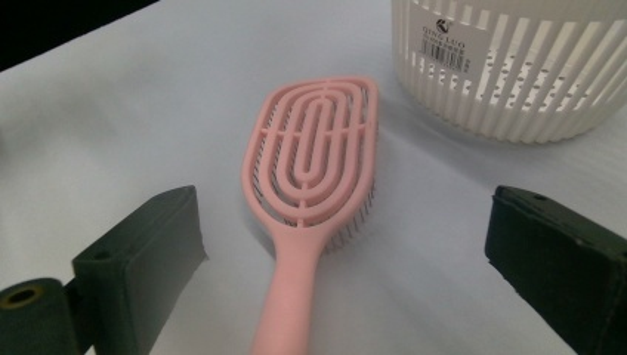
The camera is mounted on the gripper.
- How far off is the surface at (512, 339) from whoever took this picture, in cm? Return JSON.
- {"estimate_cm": 13.8}
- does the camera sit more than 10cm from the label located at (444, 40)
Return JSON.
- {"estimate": true}
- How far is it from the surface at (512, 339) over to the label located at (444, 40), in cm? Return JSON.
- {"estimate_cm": 14.6}
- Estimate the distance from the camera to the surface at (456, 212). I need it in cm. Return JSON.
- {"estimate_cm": 17.6}
